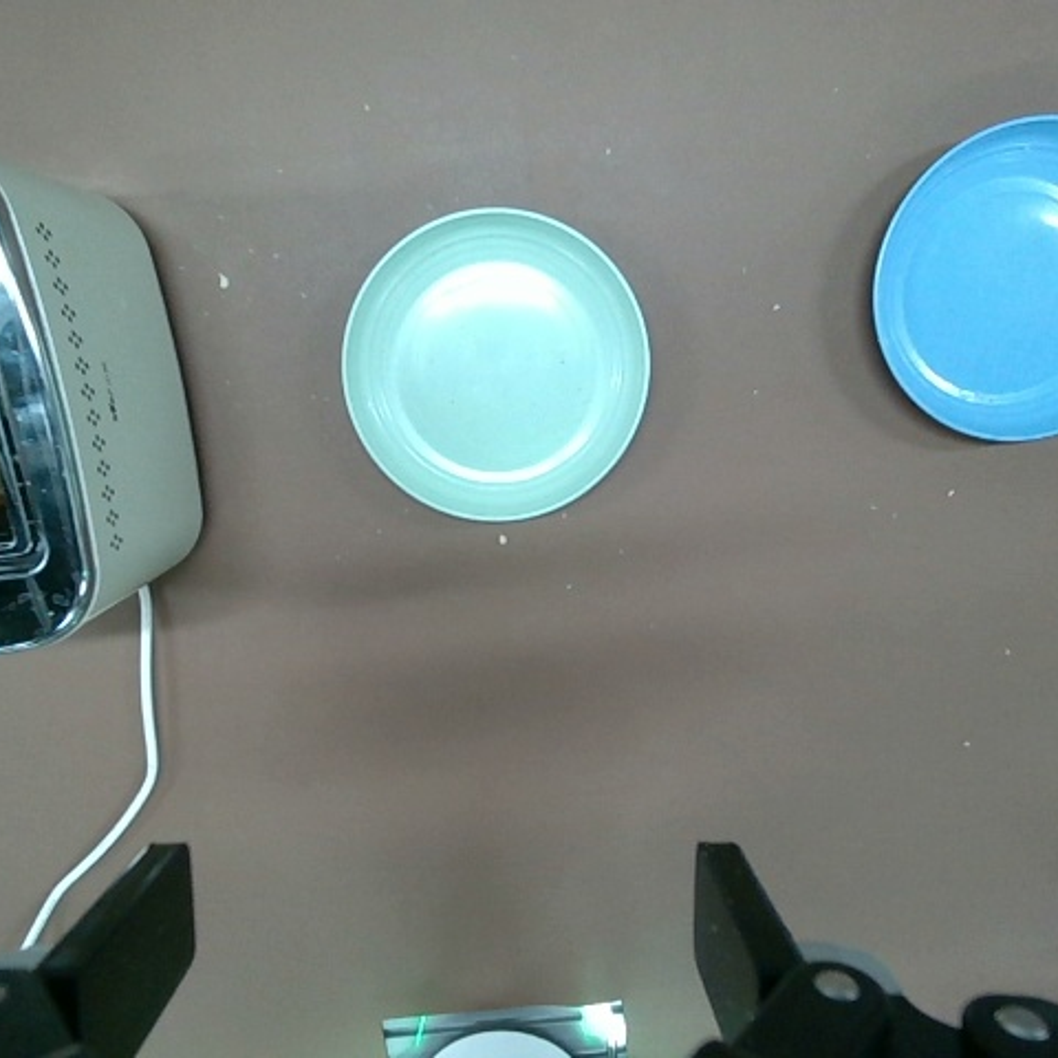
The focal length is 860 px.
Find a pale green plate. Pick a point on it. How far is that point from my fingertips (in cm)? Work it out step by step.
Where the fingertips would meet: at (447, 861), depth: about 16.4 cm
Pale green plate: at (497, 364), depth: about 56.7 cm
Forward = object depth - fingertip depth = 56.7 - 16.4 = 40.3 cm
Right of the fingertips: about 0.8 cm
Down from the fingertips: about -17.7 cm
Total distance = sqrt(forward^2 + right^2 + down^2) = sqrt(40.3^2 + 0.8^2 + (-17.7)^2) = 44.0 cm
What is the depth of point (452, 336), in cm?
56.3
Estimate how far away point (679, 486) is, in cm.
59.0
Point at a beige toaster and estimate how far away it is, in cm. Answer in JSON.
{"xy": [120, 378], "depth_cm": 47.3}
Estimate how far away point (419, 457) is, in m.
0.578
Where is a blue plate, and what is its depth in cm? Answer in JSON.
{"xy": [1037, 274], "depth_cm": 54.7}
